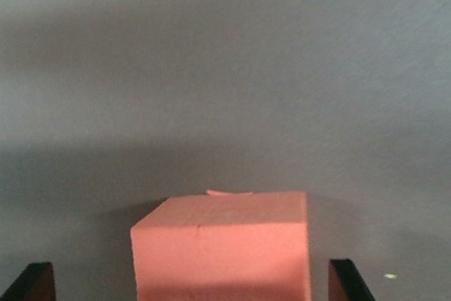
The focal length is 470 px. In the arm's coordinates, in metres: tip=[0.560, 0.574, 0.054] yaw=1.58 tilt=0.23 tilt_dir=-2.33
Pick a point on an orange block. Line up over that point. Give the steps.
Orange block: at (221, 288)
Where the gripper would land: (192, 267)
Offset right in the image ~ 0.011 m
Offset up in the image ~ -0.004 m
Image right, in the arm's axes = (cos(yaw), sin(yaw)) = (cos(1.58), sin(1.58)) = (-0.009, 1.000)
Image up, in the arm's axes = (-sin(yaw), cos(yaw)) = (-1.000, -0.009)
Move = offset right * image right + offset up * image up = 0.011 * (-0.009, 1.000) + (-0.004) * (-1.000, -0.009) = (0.004, 0.011) m
New position = tip + move = (0.560, 0.574) + (0.004, 0.011) = (0.564, 0.585) m
Distance to move = sqrt(0.004**2 + 0.011**2) = 0.012 m
Lined up already (within 0.02 m)? 0.012 < 0.02, so yes
